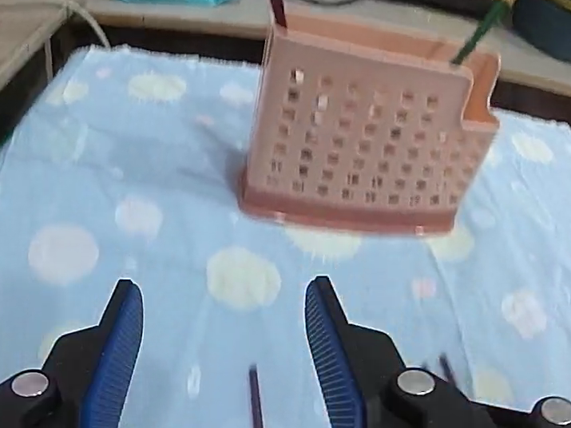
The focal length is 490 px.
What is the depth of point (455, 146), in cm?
32.7
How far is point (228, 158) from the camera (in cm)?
42.0
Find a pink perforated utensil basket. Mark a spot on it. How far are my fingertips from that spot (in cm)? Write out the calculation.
Where the fingertips would meet: pixel (220, 288), depth ≈ 13.1 cm
Pink perforated utensil basket: pixel (373, 135), depth ≈ 32.1 cm
Forward = object depth - fingertip depth = 32.1 - 13.1 = 19.0 cm
Right of the fingertips ≈ 10.3 cm
Down from the fingertips ≈ -5.2 cm
Distance = √(forward² + right² + down²) = √(19.0² + 10.3² + (-5.2)²) = 22.2 cm
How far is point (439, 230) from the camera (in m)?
0.37
